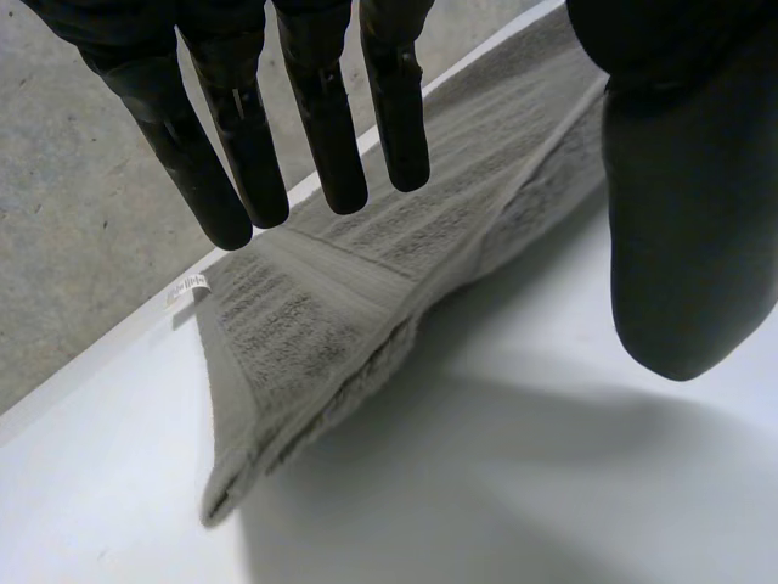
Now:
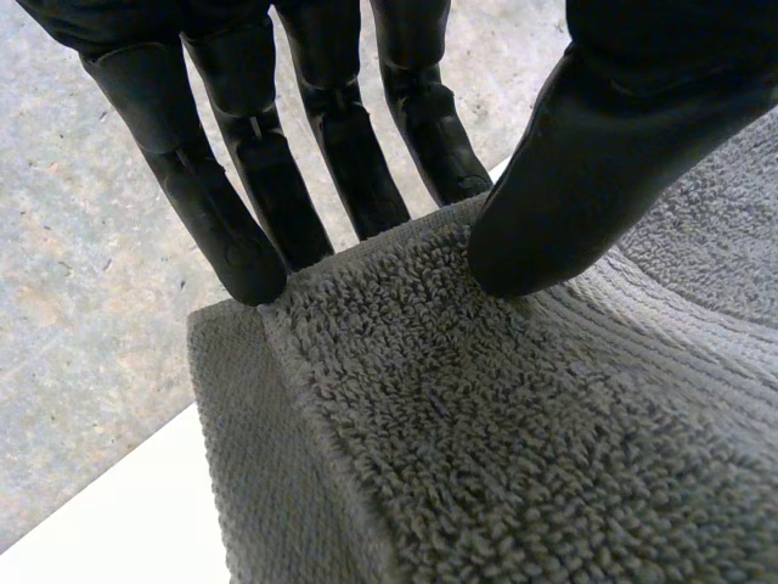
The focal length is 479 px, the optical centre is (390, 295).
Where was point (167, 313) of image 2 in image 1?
[93, 248]
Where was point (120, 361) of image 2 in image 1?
[56, 288]
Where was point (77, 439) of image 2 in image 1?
[24, 351]
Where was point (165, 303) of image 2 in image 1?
[92, 240]
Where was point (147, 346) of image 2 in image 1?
[78, 275]
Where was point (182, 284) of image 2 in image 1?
[105, 224]
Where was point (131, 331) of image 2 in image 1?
[64, 263]
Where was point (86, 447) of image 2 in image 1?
[32, 356]
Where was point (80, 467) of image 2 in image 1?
[29, 373]
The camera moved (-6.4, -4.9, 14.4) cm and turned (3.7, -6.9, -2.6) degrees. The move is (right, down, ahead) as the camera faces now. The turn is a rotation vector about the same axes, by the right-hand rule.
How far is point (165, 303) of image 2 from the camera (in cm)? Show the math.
In image 1: (92, 240)
Lens distortion: small
With the camera's turn undone = (92, 240) rotated by (-3.7, 6.9, 2.6) degrees = (170, 262)
Parallax in y = 262 − 303 = -41 px
Pixels from centre = 262 − 295 = -33 px
Depth = (focal length × move down − pixels from centre × move ahead) ÷ parallax = (479 × (-4.9) − (-33) × 14.4) ÷ (-41) = (-2347.1 − (-475.2)) ÷ (-41) = -1871.9 ÷ (-41) = 45.7 cm
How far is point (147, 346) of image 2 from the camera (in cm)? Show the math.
In image 1: (78, 275)
Lens distortion: small
With the camera's turn undone = (78, 275) rotated by (-3.7, 6.9, 2.6) degrees = (155, 294)
Parallax in y = 294 − 346 = -52 px
Pixels from centre = 294 − 295 = -1 px
Depth = (focal length × move down − pixels from centre × move ahead) ÷ parallax = (479 × (-4.9) − (-1) × 14.4) ÷ (-52) = (-2347.1 − (-14.4)) ÷ (-52) = -2332.7 ÷ (-52) = 44.9 cm
